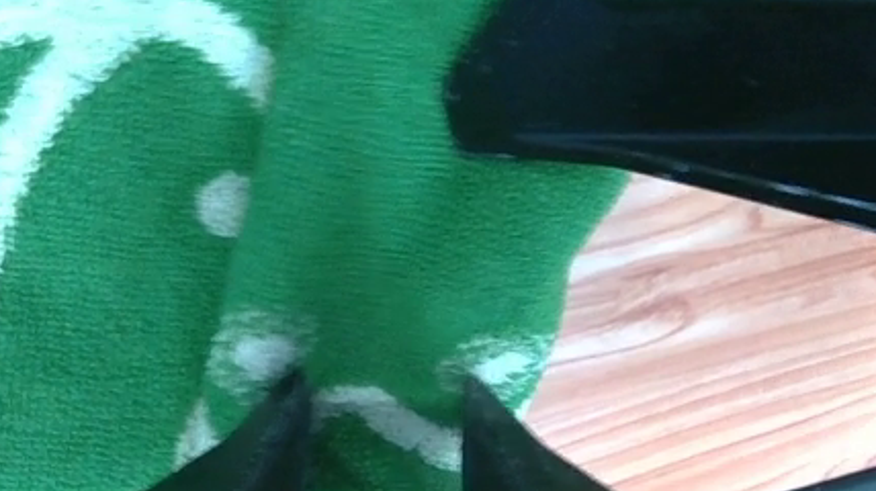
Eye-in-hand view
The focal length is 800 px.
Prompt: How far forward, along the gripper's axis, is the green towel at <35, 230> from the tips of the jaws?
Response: That'd be 0.7 centimeters.

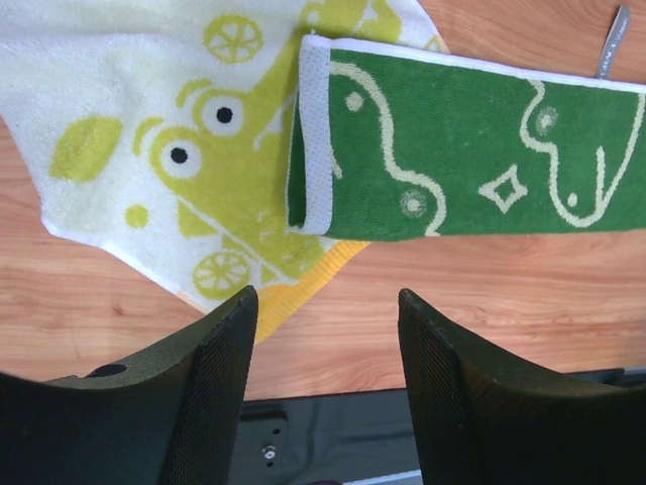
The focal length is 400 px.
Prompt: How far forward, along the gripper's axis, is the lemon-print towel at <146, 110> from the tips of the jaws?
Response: That'd be 11.2 centimeters.

